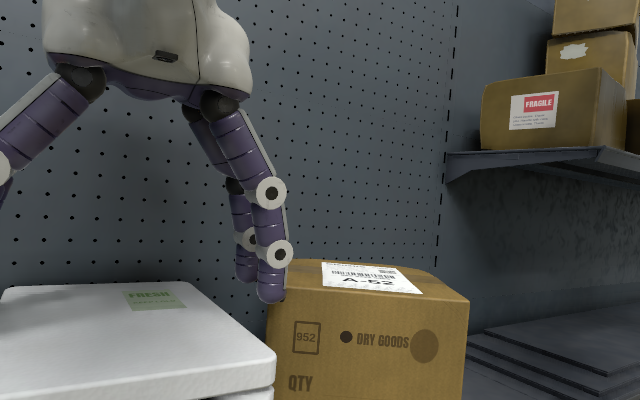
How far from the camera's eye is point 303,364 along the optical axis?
0.41 m

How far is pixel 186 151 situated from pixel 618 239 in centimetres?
128.9

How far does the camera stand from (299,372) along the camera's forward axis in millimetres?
412

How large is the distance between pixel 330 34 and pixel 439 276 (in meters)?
0.49

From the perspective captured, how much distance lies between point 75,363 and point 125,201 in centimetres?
27.0

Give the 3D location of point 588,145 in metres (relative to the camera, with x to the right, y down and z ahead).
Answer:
(0.407, -0.083, 0.657)

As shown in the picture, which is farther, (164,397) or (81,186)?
(81,186)

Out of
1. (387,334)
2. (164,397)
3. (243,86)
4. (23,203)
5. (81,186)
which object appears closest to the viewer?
(164,397)

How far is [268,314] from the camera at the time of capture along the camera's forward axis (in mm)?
411

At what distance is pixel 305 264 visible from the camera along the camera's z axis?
54.5 centimetres

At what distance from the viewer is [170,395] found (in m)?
0.28

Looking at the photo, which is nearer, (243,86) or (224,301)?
(243,86)

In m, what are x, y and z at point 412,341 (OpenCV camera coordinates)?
(0.088, 0.135, 0.412)

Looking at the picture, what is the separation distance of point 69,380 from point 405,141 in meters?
0.63

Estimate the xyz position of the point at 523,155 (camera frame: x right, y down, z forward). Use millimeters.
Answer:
(330, -72, 703)

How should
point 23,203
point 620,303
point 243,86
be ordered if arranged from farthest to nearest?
point 620,303
point 23,203
point 243,86

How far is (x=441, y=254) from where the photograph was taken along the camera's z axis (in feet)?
2.75

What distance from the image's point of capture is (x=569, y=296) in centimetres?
113.2

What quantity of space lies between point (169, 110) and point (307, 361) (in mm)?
342

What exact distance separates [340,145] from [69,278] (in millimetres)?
413

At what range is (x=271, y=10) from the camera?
2.168ft

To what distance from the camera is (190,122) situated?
39.0 centimetres
